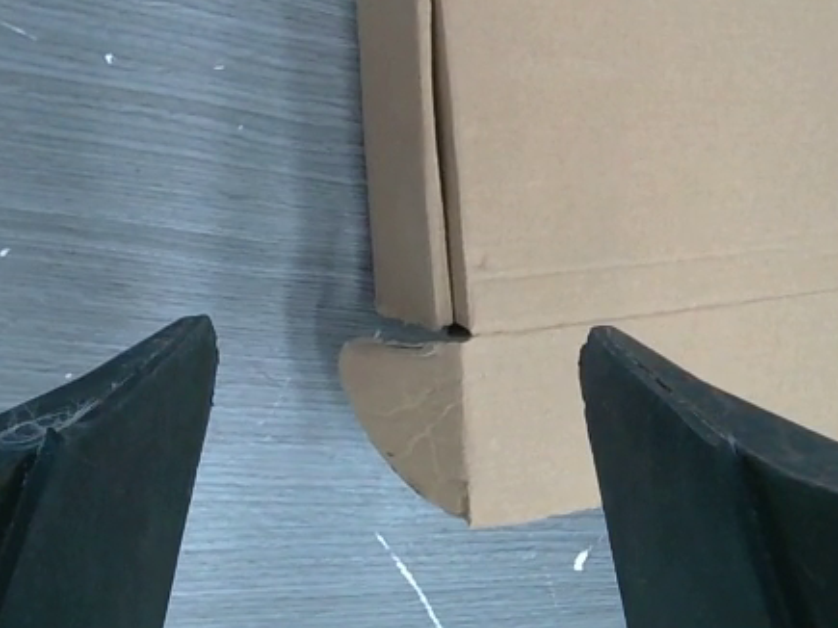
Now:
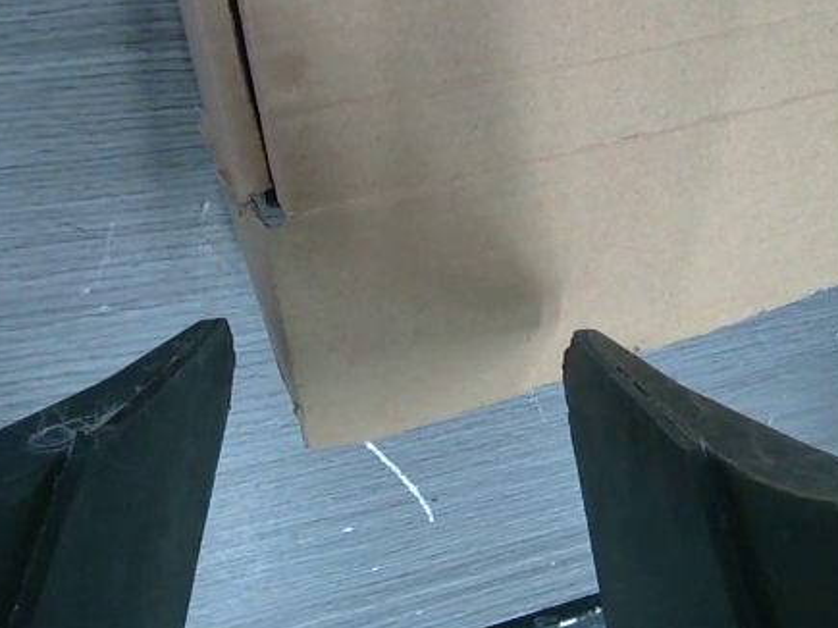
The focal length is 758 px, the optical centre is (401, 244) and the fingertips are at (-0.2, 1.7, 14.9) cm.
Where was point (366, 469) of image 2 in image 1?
[418, 621]
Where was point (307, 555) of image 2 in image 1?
out of view
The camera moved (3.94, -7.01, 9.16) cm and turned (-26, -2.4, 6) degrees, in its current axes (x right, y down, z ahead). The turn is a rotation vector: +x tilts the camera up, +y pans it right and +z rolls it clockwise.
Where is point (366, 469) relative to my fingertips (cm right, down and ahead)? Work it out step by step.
Match in image 1: (418, 621)
Lens distortion: small
Without the rotation = (418, 621) rotated by (26, 2.4, -6) degrees = (465, 246)
Parallax in y = 246 - 469 = -223 px
Pixels from centre = 246 - 244 = 2 px
Depth = (focal length * move down - pixels from centre * move ahead) / parallax = (758 * (-7.01) - 2 * 9.16) / (-223) = (-5313.58 - 18.32) / (-223) = -5331.9 / (-223) = 23.9 cm
Right of the camera = (x - centre x) * depth / focal length = (366 - 401) * 23.9 / 758 = -1.1 cm
Down from the camera = (y - centre y) * depth / focal length = (469 - 244) * 23.9 / 758 = 7.1 cm
Offset = (right, down, depth) - fingertips = (-1.1, 7.1, 23.9) - (-0.2, 1.7, 14.9) = (-0.9, 5.4, 9.0) cm
Would closing now pinch that exact spot? no
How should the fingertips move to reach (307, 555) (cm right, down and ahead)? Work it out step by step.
Match in image 1: out of view, so can't triangulate
Depth ~ 24.8 cm
Right of the camera = (x - centre x) * depth / focal length = (307 - 401) * 24.8 / 758 = -3.1 cm
Down from the camera = (y - centre y) * depth / focal length = (555 - 244) * 24.8 / 758 = 10.2 cm
Offset = (right, down, depth) - fingertips = (-3.1, 10.2, 24.8) - (-0.2, 1.7, 14.9) = (-2.9, 8.5, 9.9) cm
Would closing now pinch that exact spot? no
